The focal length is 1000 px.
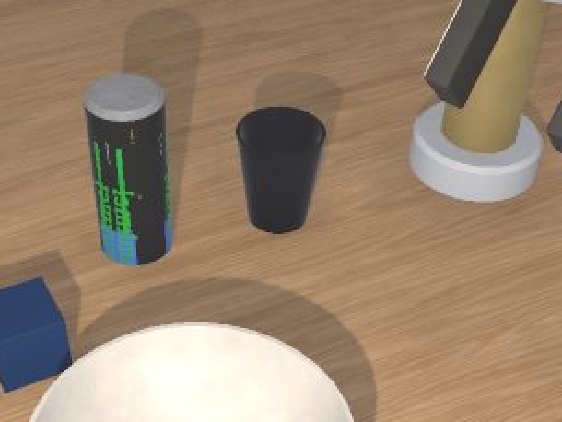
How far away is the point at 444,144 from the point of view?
0.80m

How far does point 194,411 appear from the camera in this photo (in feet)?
1.99

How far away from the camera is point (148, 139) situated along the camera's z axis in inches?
26.12

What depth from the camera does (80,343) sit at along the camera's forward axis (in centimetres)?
67.1

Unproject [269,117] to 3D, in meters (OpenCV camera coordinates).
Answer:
(-0.008, -0.070, 0.760)

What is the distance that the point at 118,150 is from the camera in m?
0.66

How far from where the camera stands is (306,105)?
2.962 ft

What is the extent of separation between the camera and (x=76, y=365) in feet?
1.86

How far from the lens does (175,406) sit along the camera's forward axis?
60.4 centimetres

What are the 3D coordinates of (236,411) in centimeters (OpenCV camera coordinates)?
(-2.7, 12.2, 60.4)

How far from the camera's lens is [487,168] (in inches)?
30.80
